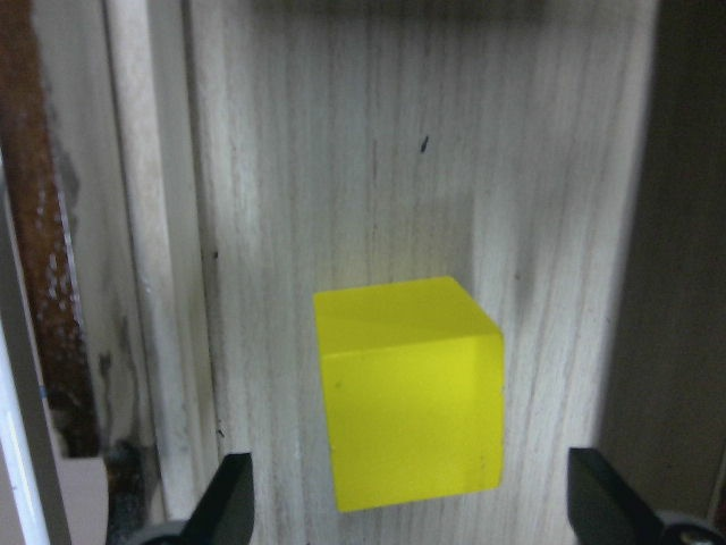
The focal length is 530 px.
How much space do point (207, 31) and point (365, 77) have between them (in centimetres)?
4.7

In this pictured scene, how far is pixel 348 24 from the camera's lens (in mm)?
154

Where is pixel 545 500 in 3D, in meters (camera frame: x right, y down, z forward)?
(0.075, 0.094, 0.220)

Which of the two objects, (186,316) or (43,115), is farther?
(186,316)

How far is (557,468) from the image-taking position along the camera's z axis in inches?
8.50

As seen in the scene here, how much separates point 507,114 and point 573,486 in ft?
0.369

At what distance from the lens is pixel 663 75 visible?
6.78 inches

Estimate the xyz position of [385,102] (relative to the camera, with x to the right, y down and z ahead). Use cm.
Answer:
(0.6, -5.3, 16.3)

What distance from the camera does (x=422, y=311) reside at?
0.155 m

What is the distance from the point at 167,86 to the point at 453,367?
101 millimetres

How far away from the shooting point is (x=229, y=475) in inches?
5.19

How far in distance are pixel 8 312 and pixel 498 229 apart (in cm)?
14.9

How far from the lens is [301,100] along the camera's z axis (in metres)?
0.159

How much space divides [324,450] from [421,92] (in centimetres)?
13.1

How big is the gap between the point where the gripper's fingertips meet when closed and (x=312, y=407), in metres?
0.045

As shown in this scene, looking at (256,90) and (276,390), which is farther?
(276,390)

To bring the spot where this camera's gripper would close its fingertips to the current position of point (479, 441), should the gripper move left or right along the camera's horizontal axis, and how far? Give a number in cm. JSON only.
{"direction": "right", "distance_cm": 1.9}

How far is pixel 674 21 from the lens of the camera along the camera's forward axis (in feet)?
0.548

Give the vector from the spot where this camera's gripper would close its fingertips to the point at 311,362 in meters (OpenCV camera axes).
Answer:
(-0.032, -0.026, 0.025)

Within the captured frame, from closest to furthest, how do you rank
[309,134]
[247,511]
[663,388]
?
1. [247,511]
2. [309,134]
3. [663,388]

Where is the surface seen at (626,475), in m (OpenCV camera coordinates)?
(0.111, 0.085, 0.223)

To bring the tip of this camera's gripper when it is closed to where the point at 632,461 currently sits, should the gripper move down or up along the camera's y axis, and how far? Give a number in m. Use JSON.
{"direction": "down", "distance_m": 0.021}

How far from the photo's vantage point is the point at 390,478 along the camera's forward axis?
14.6cm

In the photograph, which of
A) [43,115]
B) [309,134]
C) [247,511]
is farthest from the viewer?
[309,134]

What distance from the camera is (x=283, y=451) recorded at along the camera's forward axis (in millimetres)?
195

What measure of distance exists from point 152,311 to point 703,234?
0.617ft
